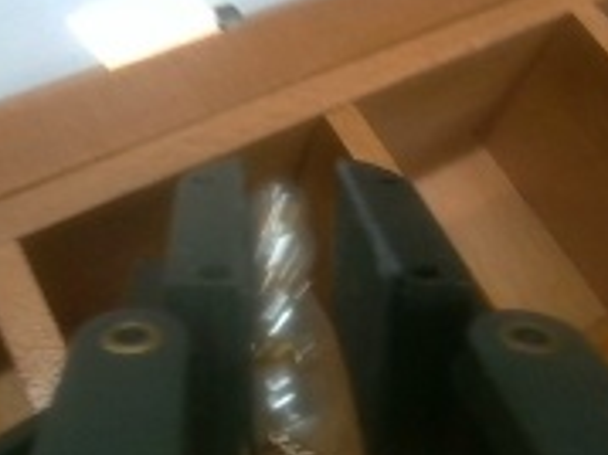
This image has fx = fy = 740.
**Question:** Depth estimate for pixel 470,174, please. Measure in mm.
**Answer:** Around 195 millimeters.

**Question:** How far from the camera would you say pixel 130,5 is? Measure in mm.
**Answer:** Roughly 192 millimeters.

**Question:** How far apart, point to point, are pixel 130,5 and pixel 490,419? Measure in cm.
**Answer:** Looks like 16.0 centimeters.

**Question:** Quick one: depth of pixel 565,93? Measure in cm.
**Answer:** It's roughly 16.9 centimeters from the lens.

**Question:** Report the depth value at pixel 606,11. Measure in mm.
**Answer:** Its depth is about 170 millimeters.

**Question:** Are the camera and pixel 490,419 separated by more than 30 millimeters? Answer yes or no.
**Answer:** Yes.

